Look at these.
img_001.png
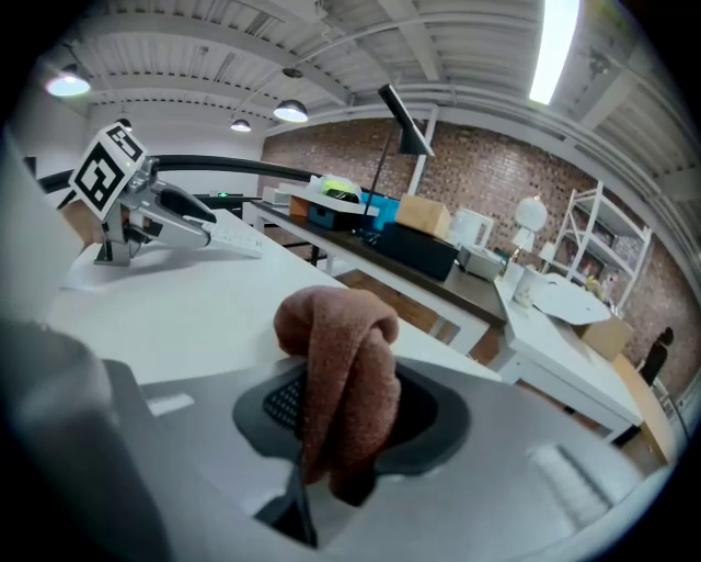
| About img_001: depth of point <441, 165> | 1.92 m |
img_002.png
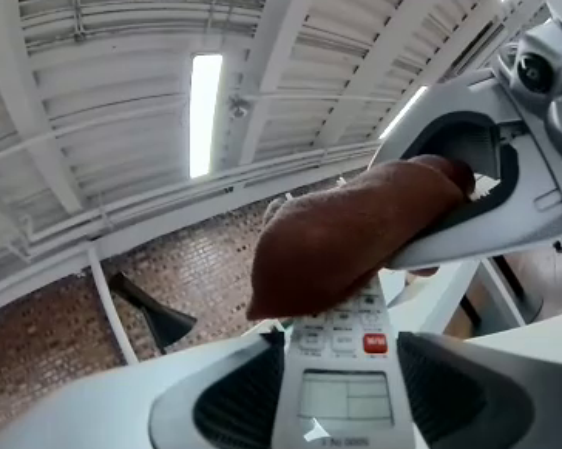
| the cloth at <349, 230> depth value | 0.09 m |
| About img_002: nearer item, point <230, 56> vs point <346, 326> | point <346, 326> |
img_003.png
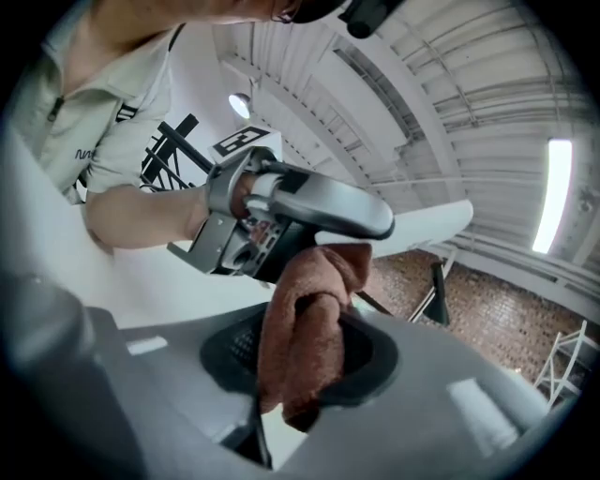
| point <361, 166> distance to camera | 2.77 m |
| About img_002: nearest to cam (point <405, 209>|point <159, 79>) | point <405, 209> |
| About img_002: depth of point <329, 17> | 1.81 m |
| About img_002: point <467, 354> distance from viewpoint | 0.05 m |
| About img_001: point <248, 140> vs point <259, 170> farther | point <248, 140> |
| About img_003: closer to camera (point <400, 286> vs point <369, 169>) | point <400, 286> |
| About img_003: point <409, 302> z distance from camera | 1.96 m |
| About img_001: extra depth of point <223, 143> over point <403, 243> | 3.00 m |
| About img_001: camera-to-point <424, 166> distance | 2.06 m |
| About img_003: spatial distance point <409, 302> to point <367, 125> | 2.84 m |
